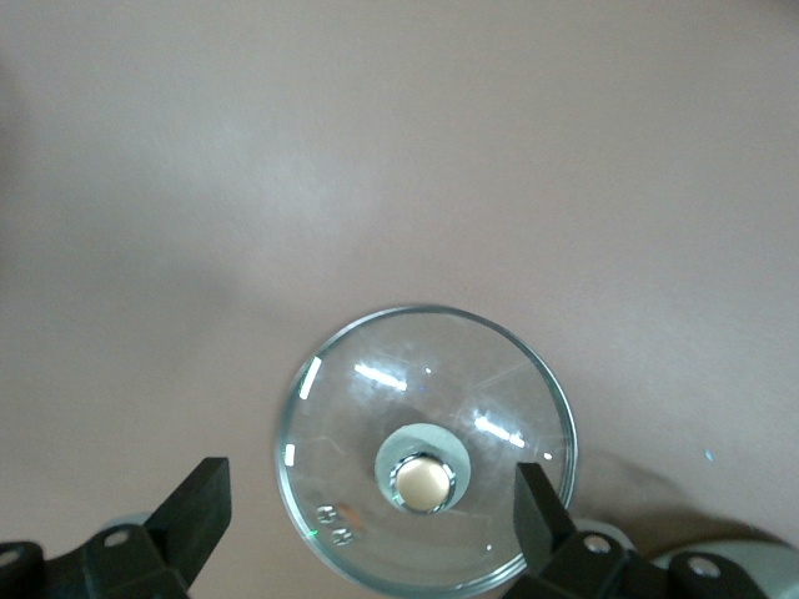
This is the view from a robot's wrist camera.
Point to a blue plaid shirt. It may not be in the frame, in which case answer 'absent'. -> absent
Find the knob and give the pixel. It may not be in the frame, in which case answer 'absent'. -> x=425, y=483
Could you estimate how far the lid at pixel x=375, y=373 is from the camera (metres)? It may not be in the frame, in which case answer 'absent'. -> 0.396 metres
